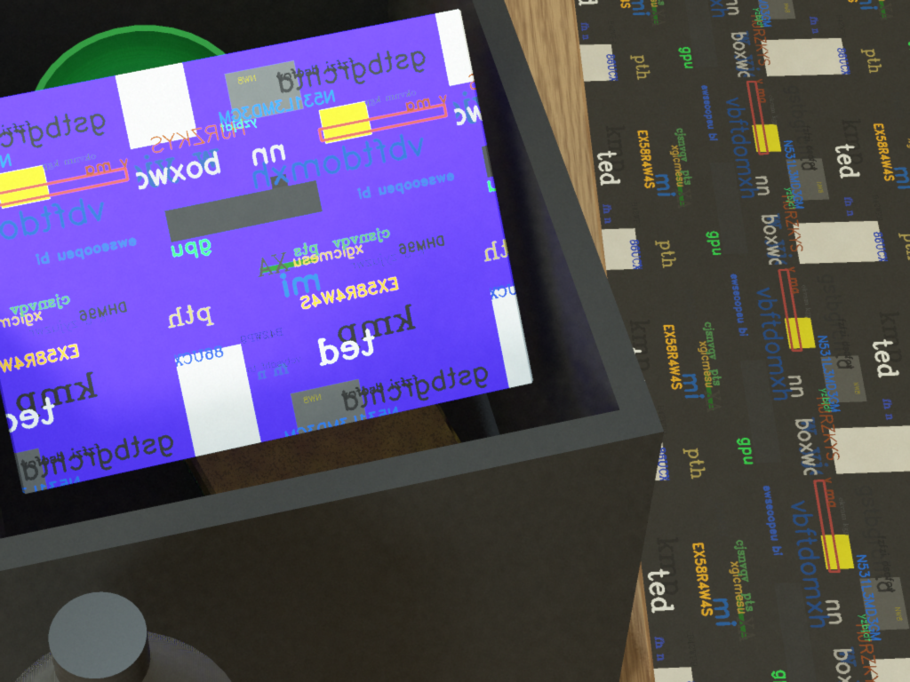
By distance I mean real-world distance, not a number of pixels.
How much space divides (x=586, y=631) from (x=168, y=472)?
23.2 centimetres

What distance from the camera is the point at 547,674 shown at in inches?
41.76

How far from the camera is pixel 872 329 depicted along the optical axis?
7.804 ft

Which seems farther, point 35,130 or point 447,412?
point 447,412

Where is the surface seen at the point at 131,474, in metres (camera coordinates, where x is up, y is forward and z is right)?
(-0.062, 1.158, -0.150)

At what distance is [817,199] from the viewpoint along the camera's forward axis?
246.8cm

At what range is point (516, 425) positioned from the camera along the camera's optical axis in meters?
1.130

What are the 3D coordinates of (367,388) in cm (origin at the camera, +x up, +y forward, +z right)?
(-1.9, 98.6, -3.5)

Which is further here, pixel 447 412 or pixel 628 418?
pixel 447 412

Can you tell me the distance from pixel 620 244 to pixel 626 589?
4.690 ft

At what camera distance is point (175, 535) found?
89.1cm

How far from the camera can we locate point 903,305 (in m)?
2.397

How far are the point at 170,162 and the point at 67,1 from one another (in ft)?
0.812

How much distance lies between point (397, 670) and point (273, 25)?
368mm

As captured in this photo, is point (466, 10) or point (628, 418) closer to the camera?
point (628, 418)

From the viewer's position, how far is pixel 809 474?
228.3 cm

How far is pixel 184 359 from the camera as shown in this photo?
973 mm
